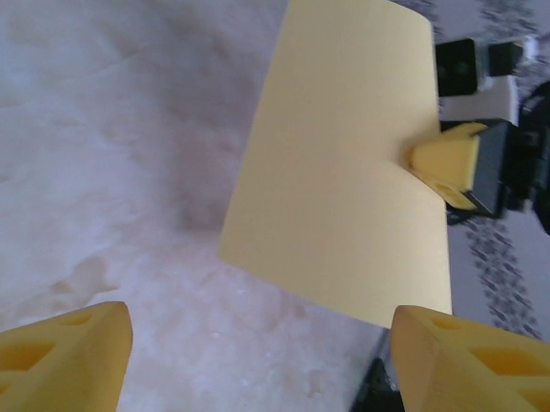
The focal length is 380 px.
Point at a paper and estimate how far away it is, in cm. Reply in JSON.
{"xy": [328, 220], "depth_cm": 22.8}
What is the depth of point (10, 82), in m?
0.225
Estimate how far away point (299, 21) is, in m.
0.224
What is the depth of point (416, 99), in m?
0.230
